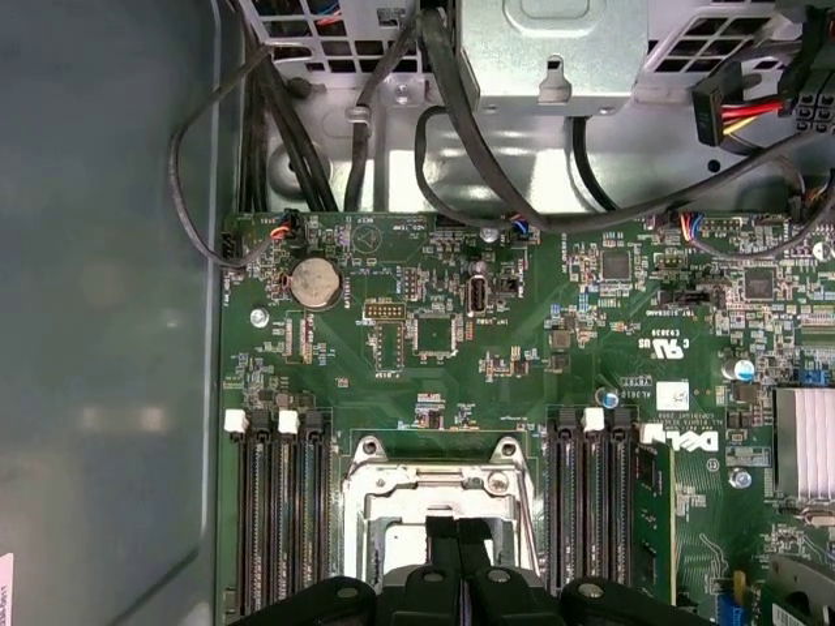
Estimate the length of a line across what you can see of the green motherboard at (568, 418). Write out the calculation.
True size ≈ 22.0 cm
Opposite edges: (221, 417), (779, 419)
Size in the image = √((779 − 221)² + (419 − 417)²) = 558 px
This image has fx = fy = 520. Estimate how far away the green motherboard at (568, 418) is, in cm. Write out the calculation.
Distance from the camera = focal length × true size ÷ size in the image = 520 × 22.0 ÷ 558 = 20.5 cm
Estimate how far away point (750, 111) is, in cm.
17.1
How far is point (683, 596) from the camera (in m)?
0.201
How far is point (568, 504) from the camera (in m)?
0.205
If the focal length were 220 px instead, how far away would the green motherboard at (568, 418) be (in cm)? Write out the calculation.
Distance from the camera = focal length × true size ÷ size in the image = 220 × 22.0 ÷ 558 = 8.7 cm
